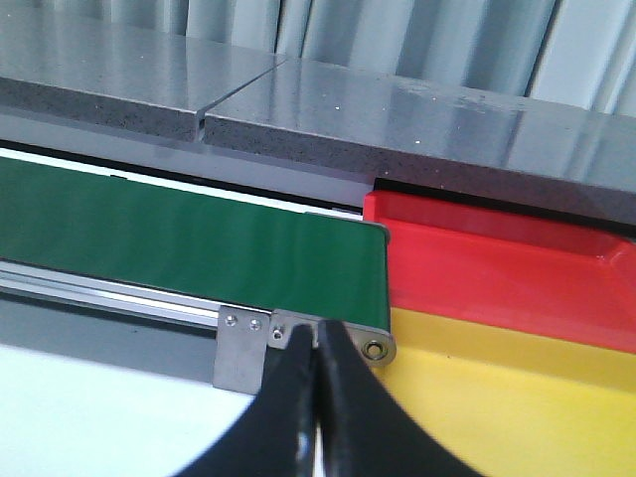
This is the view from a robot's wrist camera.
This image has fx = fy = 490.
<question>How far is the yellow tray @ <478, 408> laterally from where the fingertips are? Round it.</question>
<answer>Approximately 11 cm right.</answer>
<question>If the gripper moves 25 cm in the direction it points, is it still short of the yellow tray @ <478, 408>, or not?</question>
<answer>no</answer>
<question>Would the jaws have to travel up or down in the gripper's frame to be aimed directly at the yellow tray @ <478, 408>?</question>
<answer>Shift down.</answer>
